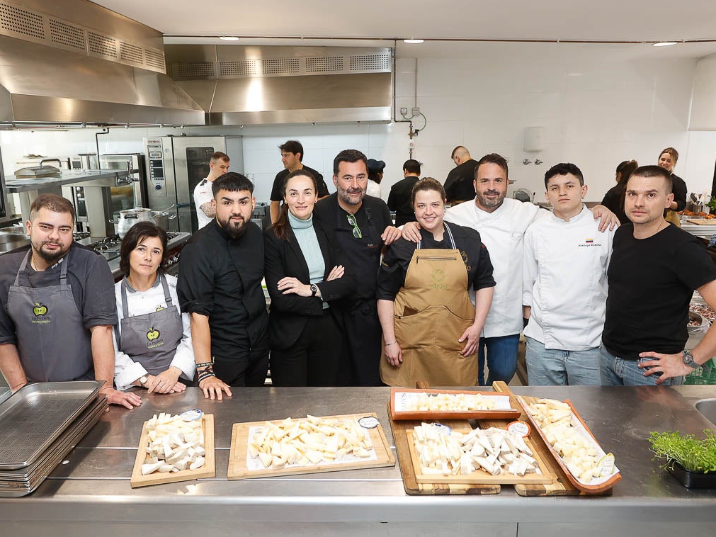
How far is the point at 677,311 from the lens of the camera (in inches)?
87.6

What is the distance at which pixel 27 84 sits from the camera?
8.07 ft

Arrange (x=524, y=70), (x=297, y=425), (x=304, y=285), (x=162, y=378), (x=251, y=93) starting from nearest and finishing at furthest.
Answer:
(x=297, y=425) < (x=162, y=378) < (x=304, y=285) < (x=251, y=93) < (x=524, y=70)

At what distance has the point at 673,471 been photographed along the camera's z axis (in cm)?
161

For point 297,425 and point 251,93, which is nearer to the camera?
point 297,425

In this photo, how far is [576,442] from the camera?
5.44 ft

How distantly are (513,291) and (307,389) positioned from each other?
4.42 feet

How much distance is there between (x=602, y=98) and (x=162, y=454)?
680 centimetres

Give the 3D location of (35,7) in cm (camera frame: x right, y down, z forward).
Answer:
(-183, -148, 278)

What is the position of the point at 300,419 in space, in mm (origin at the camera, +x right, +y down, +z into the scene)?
(-200, 514, 1774)

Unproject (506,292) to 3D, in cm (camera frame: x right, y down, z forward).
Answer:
(79, 13, 286)

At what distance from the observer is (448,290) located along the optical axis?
257 cm

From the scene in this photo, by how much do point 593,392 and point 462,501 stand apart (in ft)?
2.94

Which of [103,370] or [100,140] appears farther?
[100,140]

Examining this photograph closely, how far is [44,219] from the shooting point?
2.00m

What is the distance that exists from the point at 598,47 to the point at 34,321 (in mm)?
5855

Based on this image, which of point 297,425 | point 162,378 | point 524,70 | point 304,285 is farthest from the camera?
point 524,70

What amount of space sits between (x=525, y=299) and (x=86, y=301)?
213 centimetres

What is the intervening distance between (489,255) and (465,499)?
1.54m

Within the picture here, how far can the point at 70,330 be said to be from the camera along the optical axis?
2104mm

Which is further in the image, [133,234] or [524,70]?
[524,70]

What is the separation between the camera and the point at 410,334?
8.62ft

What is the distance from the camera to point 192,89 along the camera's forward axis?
552 cm
